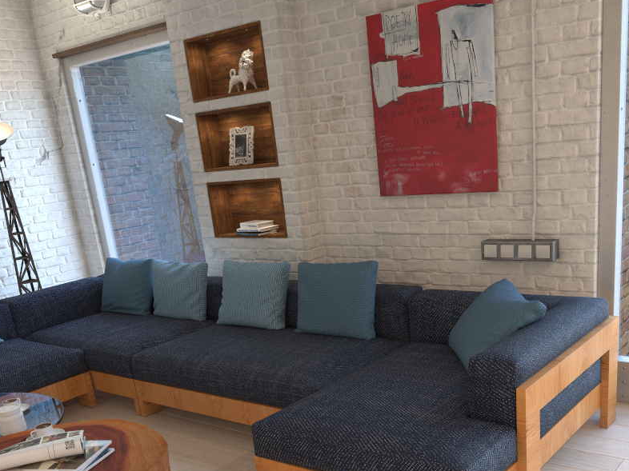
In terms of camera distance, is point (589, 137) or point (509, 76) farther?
point (509, 76)

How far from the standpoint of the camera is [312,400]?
9.55ft

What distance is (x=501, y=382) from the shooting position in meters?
2.48

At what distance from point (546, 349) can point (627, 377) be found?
3.69 ft

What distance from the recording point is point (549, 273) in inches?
143

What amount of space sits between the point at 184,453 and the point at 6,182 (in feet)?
9.81

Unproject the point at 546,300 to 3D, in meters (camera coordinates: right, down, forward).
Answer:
(1.10, 0.30, 3.27)

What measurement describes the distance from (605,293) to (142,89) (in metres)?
3.72

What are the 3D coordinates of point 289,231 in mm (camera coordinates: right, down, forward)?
(-158, -18, 4536)

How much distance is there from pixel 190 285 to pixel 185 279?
0.06 meters

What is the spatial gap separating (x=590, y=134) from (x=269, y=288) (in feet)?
6.26

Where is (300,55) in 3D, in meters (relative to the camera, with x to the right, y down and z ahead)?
(-0.08, -1.04, 4.46)

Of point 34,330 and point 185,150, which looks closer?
point 34,330

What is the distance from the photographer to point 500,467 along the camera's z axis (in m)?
2.34

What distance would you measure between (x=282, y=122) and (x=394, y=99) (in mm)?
727

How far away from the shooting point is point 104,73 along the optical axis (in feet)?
19.3

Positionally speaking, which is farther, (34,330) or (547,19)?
(34,330)

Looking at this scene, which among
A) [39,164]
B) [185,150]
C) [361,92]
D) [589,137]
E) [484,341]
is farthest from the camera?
[39,164]

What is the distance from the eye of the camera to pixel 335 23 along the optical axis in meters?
4.28

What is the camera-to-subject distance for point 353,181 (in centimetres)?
437

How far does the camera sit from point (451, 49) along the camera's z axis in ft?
12.5

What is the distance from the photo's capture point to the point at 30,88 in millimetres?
6126

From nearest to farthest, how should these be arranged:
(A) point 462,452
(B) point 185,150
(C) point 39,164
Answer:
1. (A) point 462,452
2. (B) point 185,150
3. (C) point 39,164
